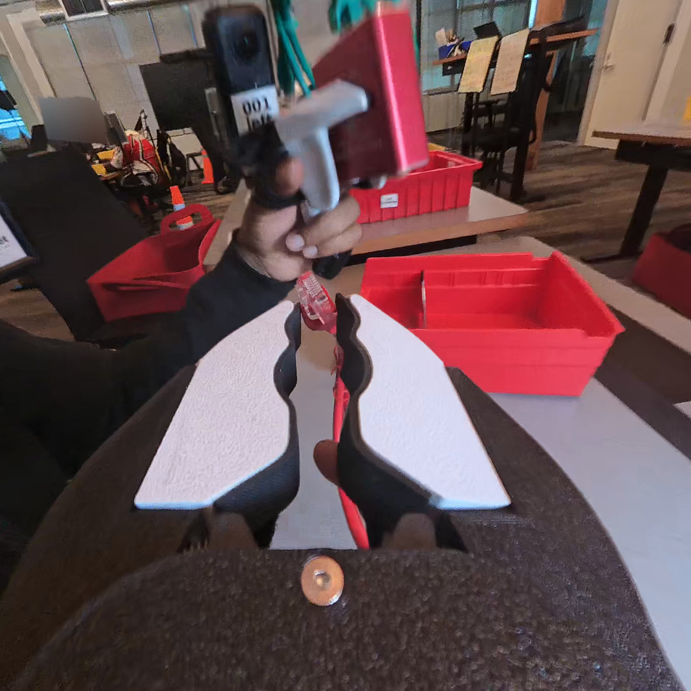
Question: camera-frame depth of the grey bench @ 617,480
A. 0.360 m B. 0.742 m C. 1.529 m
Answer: A. 0.360 m

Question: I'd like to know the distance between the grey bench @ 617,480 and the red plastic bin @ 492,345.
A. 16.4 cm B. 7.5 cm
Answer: A. 16.4 cm

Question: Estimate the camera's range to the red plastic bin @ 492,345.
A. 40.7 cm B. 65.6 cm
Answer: A. 40.7 cm

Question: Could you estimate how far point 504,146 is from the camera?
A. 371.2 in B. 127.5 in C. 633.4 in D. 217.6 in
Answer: B. 127.5 in

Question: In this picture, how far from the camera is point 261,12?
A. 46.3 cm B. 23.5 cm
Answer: B. 23.5 cm

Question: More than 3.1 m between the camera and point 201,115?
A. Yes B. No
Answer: A. Yes

